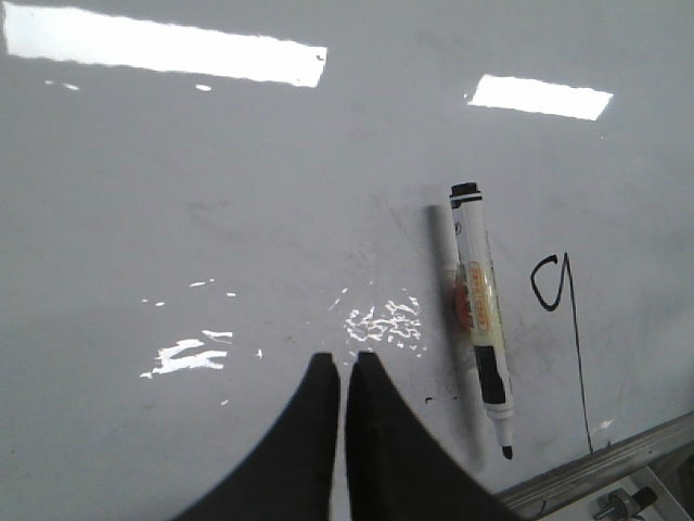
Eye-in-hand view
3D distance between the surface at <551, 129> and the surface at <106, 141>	26.7 cm
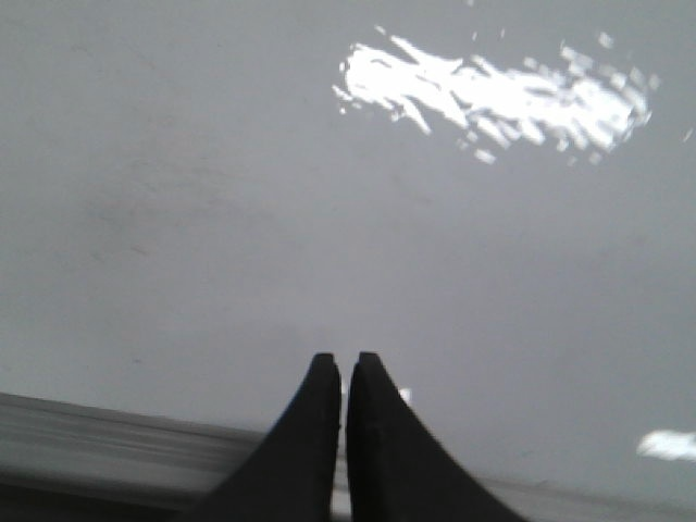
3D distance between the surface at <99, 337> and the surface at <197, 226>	4.3 cm
